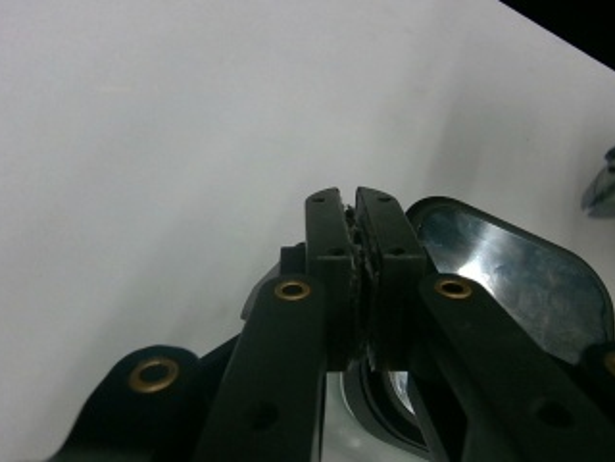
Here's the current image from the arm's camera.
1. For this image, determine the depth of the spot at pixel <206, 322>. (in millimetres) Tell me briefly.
Close to 179mm.
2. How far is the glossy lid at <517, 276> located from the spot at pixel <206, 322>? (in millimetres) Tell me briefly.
122mm or so.
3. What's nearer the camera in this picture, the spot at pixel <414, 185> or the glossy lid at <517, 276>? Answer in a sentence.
That would be the glossy lid at <517, 276>.
